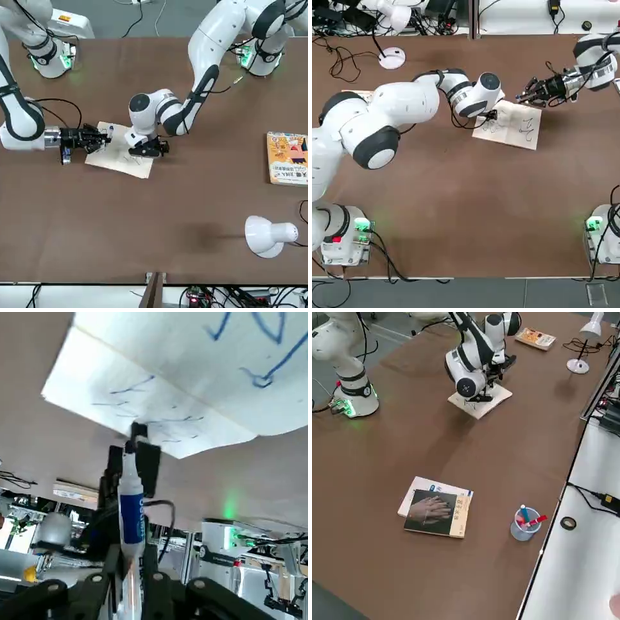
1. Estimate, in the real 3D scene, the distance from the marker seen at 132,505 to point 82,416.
23.2cm.
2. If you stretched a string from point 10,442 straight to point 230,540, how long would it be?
72.1cm.
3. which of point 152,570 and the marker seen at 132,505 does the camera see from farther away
The marker seen at 132,505.
